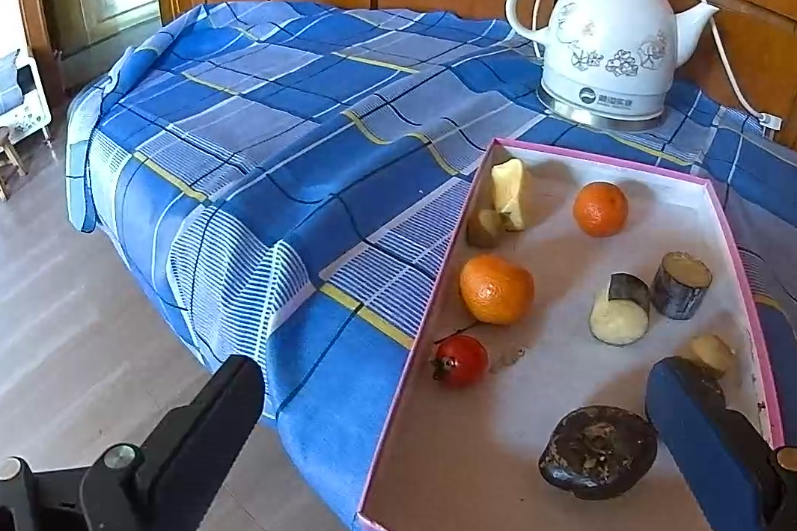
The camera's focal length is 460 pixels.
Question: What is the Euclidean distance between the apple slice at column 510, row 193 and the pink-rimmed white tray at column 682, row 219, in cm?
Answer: ~15.1cm

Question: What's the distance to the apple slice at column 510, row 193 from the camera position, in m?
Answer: ~0.306m

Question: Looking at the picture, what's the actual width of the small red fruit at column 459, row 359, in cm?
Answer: ~2.8cm

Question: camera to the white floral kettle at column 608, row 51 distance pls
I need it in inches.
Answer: ~16.3in

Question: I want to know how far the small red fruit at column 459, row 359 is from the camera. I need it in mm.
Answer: ~211mm

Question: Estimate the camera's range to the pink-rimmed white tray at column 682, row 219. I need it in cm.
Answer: ~33.8cm

